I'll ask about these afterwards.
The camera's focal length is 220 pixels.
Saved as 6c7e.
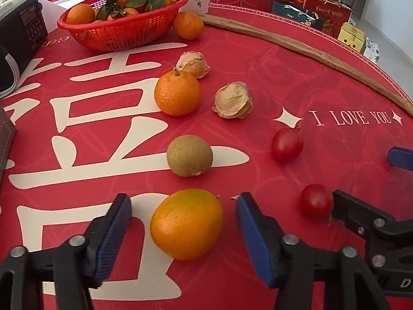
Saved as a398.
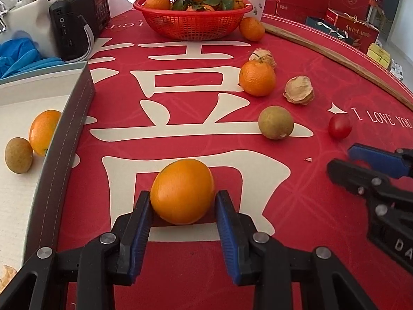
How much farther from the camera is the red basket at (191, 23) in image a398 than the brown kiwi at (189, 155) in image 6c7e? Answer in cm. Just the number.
10.9
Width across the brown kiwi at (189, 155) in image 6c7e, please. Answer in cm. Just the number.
2.7
